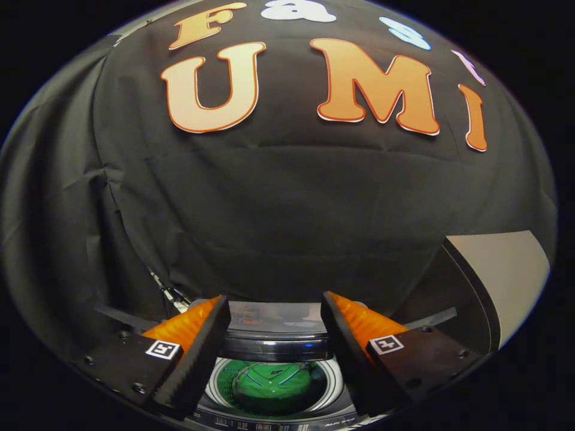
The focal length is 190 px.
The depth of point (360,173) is 45.0 centimeters.
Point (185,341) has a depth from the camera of 7.1 centimeters.
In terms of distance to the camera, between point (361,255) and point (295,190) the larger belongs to point (361,255).
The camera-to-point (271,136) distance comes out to 41.3 centimeters.
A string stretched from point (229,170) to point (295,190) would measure 17.9 centimeters.
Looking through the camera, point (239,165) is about 45.6 centimeters away.
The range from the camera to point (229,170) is 46.4 centimeters.
